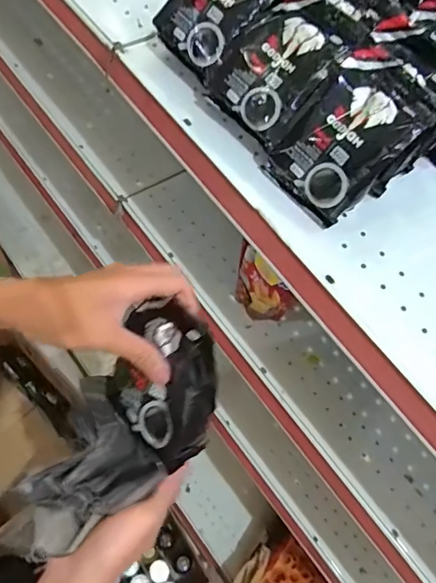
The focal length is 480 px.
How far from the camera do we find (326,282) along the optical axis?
422mm

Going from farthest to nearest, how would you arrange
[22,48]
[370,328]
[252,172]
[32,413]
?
1. [32,413]
2. [22,48]
3. [252,172]
4. [370,328]

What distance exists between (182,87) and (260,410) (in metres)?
0.545

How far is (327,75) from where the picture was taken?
0.428m

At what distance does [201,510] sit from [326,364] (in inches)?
27.39

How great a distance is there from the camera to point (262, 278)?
60.7cm

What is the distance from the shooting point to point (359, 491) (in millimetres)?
567

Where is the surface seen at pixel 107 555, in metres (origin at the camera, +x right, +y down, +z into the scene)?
(-0.082, 0.197, 0.345)

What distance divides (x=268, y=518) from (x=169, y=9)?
1041 mm

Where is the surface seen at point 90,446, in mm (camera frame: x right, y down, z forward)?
(-102, 124, 374)

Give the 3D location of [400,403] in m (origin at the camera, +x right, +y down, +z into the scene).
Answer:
(0.148, 0.091, 0.392)

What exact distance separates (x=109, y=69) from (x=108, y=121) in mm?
261

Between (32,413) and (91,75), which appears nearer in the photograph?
(91,75)

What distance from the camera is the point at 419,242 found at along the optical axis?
45.6cm

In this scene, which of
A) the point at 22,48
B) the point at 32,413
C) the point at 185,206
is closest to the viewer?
the point at 185,206

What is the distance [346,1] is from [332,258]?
23.4cm

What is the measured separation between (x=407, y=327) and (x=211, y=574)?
1089 mm

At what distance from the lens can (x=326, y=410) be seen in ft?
2.010

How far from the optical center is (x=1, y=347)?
881 mm

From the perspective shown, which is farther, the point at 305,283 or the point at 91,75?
the point at 91,75

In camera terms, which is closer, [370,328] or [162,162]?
[370,328]

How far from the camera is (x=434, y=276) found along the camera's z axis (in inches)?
17.33

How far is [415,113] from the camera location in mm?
398
